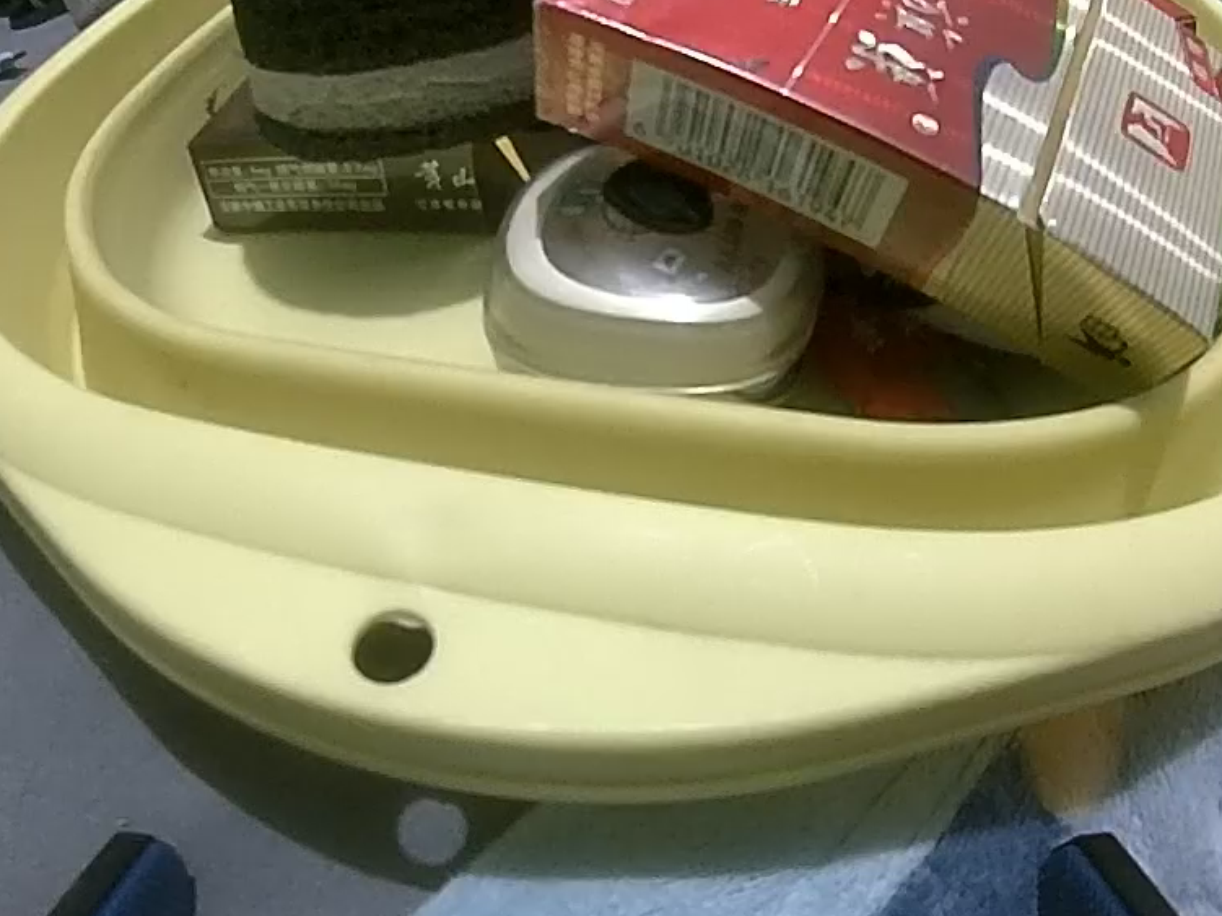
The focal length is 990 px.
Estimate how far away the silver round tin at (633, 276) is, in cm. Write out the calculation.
Physical size ≈ 4.3 cm
Endpoints: (498, 245), (814, 318)
Size in pixels = √((814 − 498)² + (318 − 245)²) = 324 px
Distance from the camera = focal length × physical size / size in pixels = 990 × 4.3 / 324 = 13.1 cm
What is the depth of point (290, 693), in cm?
8.8
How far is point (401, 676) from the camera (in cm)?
9.1
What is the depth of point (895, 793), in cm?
11.2
